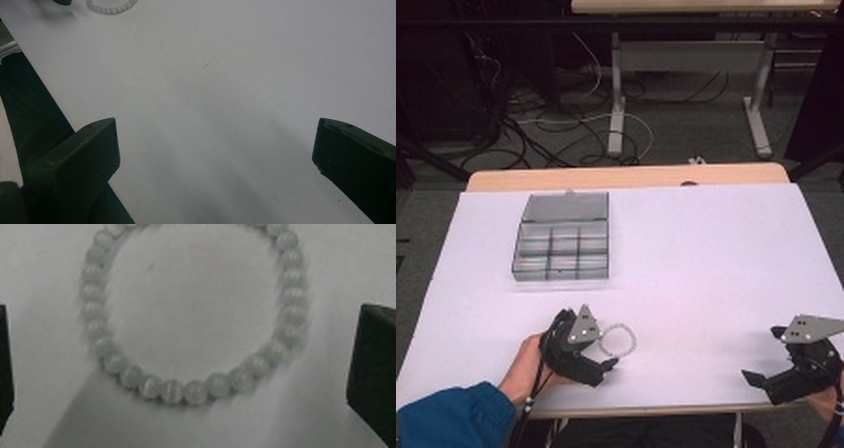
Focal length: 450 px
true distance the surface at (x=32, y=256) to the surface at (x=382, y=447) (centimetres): 11
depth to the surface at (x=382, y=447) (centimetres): 11
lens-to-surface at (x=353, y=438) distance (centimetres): 11
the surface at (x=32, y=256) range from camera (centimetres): 13
